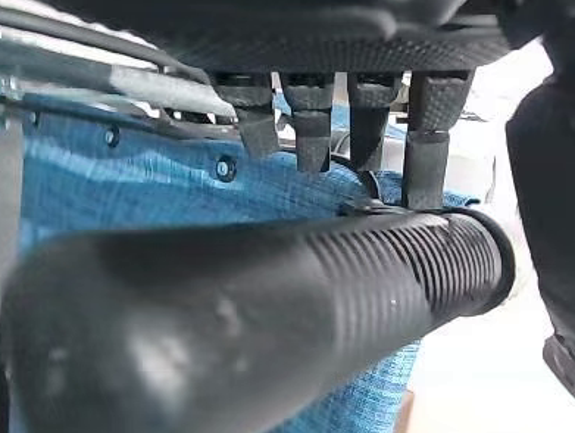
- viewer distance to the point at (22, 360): 8 cm
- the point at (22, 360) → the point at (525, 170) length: 8 cm
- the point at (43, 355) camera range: 7 cm
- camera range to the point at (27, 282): 8 cm
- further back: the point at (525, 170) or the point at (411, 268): the point at (411, 268)
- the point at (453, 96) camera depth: 12 cm
